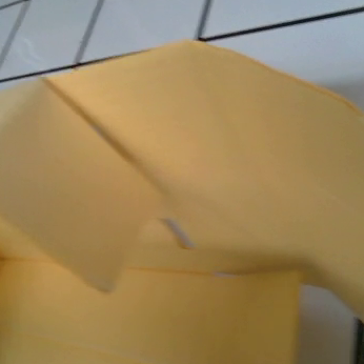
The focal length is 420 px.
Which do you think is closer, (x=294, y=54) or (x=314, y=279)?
(x=314, y=279)

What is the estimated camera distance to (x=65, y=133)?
105 millimetres

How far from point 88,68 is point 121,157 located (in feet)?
0.097

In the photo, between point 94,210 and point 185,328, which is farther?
point 185,328

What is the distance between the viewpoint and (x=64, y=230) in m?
0.102

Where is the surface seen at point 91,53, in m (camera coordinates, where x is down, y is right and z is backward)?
(-0.094, -0.066, -0.305)

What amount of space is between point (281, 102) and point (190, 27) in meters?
0.193

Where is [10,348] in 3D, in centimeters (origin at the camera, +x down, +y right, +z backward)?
(8.8, -9.0, -20.8)

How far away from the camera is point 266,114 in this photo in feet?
0.315

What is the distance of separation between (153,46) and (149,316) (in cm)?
17.6

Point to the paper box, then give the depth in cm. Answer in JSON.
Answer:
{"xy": [165, 187], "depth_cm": 12.8}

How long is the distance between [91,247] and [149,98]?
4.1cm

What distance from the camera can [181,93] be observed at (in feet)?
0.317

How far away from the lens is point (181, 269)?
181 millimetres

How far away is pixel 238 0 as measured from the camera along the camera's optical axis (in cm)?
26.0

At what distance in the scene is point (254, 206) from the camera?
123mm

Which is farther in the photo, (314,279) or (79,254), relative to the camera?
(314,279)

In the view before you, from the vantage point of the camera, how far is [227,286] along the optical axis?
17.1cm
